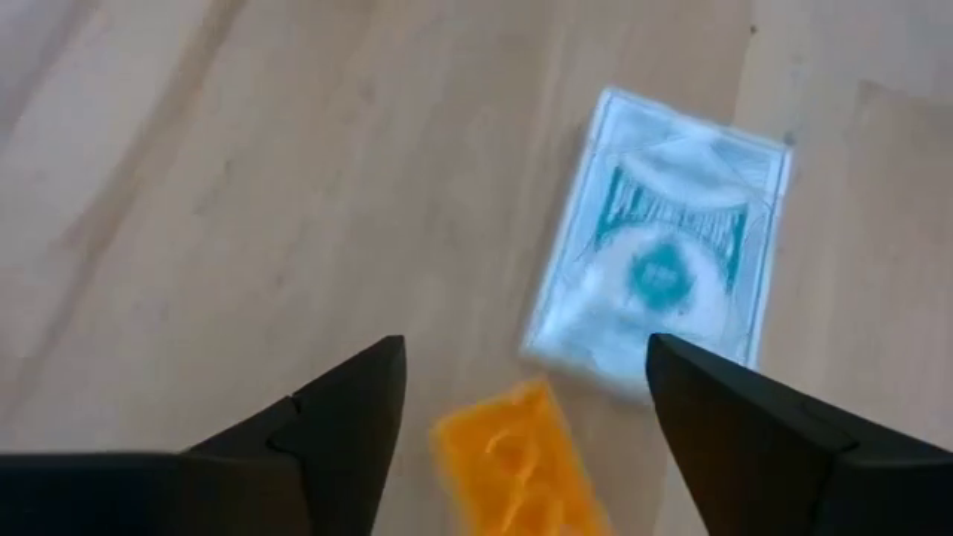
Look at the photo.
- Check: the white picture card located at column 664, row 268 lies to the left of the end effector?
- No.
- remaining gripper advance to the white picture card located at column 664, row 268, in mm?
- The white picture card located at column 664, row 268 is 35 millimeters ahead.
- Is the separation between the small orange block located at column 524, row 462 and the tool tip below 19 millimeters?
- No.
